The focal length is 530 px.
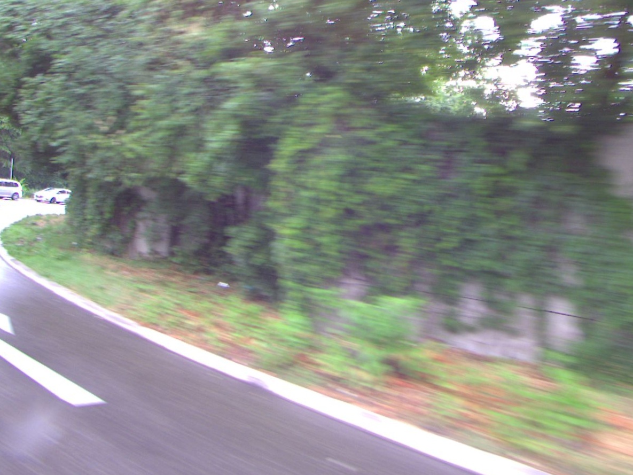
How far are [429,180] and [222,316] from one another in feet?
11.5

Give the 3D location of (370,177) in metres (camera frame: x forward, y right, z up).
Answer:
(7.31, 0.76, 0.80)

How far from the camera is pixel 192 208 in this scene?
12139 millimetres

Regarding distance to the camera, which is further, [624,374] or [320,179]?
[320,179]

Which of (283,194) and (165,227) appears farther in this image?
(165,227)

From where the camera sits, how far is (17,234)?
1861cm

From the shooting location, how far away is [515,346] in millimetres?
7367

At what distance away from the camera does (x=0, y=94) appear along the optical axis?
44.7ft

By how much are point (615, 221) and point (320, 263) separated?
376 cm

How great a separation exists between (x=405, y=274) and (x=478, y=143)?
81.7 inches

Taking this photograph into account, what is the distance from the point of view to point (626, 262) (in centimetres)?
596

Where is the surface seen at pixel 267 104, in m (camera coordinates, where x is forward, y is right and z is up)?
(7.34, -0.67, 1.77)

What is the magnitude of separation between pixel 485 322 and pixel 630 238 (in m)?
2.20

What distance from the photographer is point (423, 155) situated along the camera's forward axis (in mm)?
7488

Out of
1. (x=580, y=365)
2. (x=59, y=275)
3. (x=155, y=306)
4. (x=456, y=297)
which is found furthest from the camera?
(x=59, y=275)

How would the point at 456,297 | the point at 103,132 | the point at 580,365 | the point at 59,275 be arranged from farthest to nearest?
the point at 59,275
the point at 103,132
the point at 456,297
the point at 580,365

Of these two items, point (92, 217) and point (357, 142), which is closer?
point (357, 142)

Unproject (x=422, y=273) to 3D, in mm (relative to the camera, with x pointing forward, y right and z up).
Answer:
(7774, 1582, -507)

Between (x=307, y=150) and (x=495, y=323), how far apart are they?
359cm

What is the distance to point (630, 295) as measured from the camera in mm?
5844

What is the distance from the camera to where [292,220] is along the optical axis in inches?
280

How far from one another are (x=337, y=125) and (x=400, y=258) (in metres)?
2.03

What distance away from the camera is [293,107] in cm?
721
